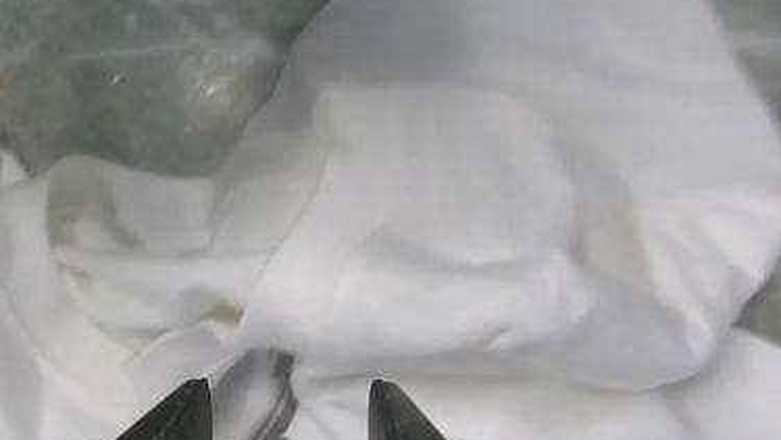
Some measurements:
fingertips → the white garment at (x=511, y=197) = 10 cm
